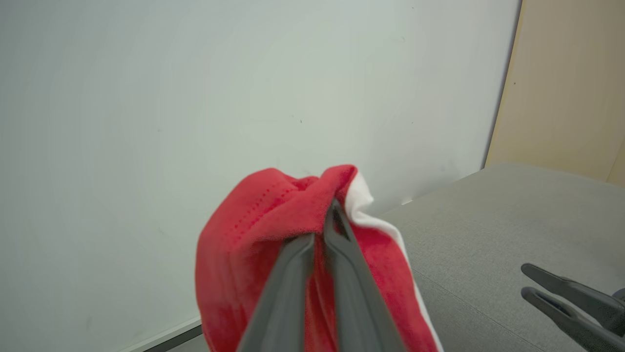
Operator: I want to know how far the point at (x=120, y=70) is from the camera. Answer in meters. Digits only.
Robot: 0.441
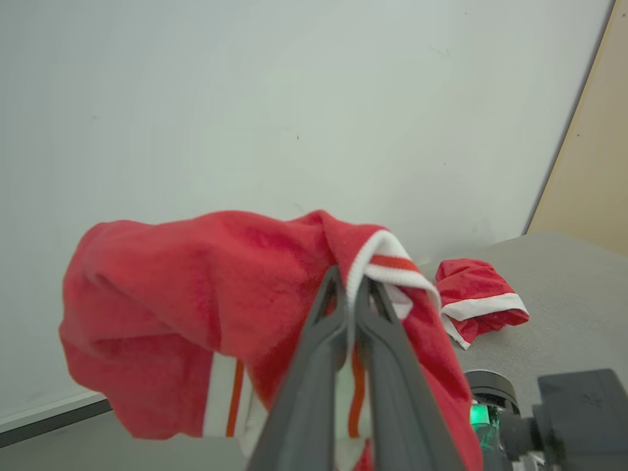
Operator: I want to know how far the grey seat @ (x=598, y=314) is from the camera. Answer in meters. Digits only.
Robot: 0.591
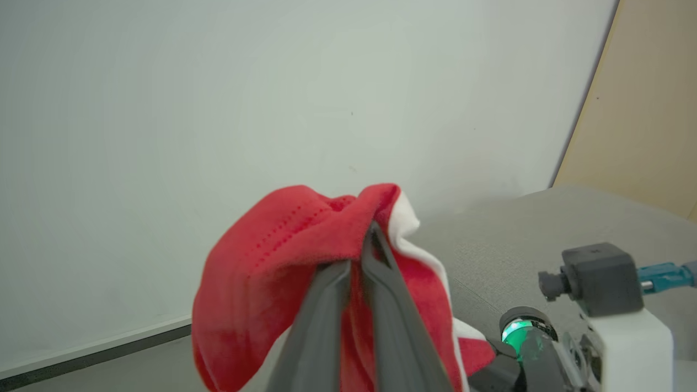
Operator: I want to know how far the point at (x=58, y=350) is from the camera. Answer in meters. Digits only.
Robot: 0.556
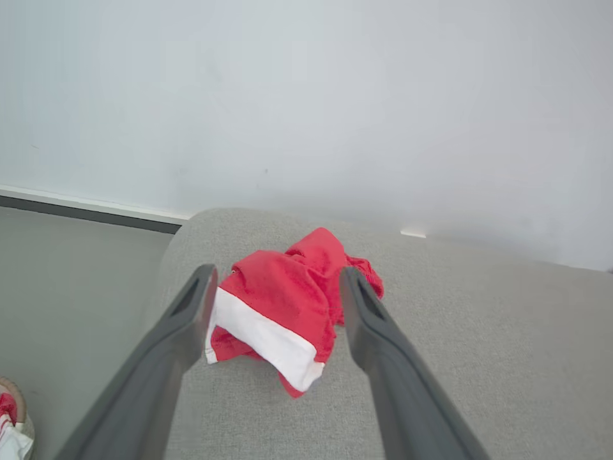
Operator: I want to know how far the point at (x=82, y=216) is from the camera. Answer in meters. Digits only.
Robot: 0.713
